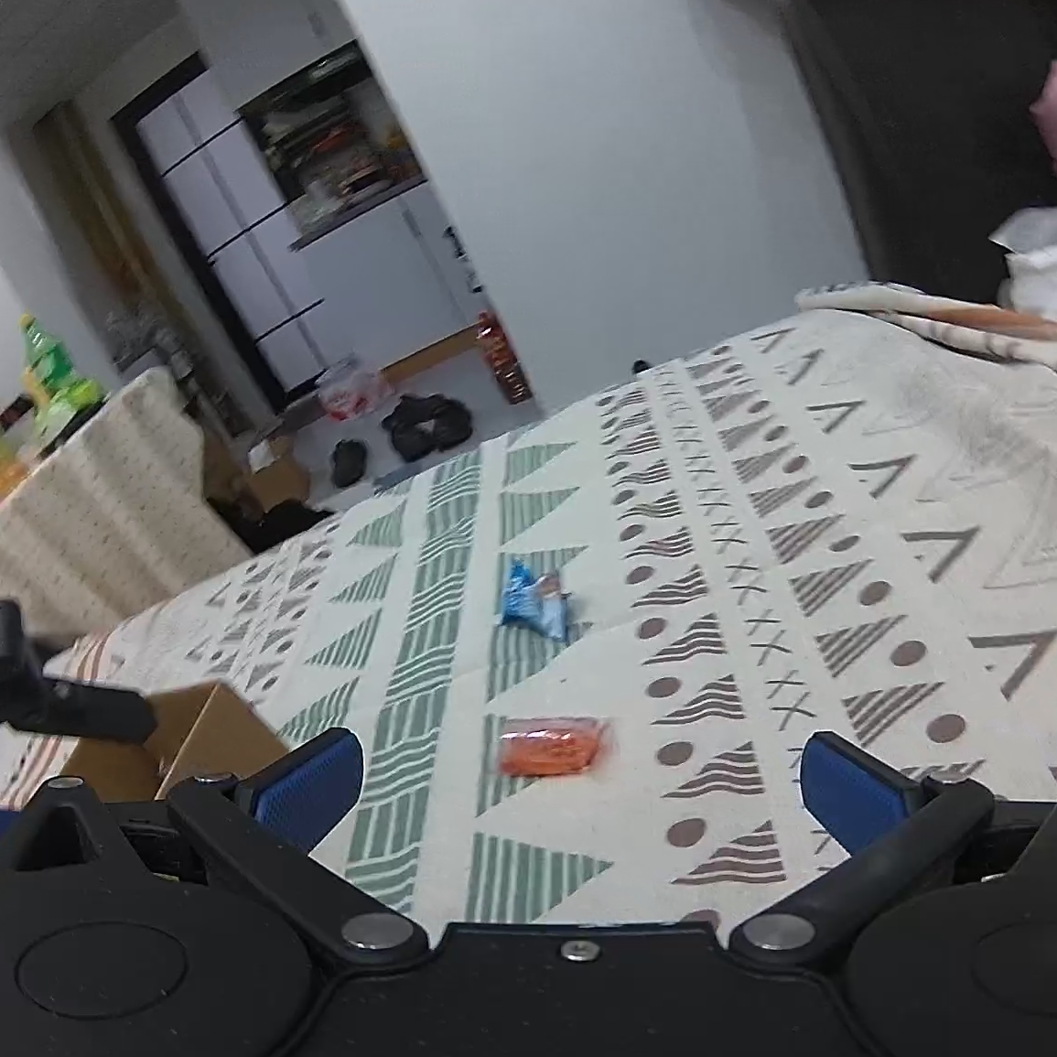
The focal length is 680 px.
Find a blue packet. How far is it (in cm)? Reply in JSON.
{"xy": [533, 600], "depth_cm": 42.0}
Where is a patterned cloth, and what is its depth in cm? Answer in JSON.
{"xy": [111, 526], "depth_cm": 87.9}
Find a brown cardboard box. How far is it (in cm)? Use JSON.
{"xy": [207, 733], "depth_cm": 32.7}
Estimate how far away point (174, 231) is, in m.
2.669
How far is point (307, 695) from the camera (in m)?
0.483
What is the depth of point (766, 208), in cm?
138.0
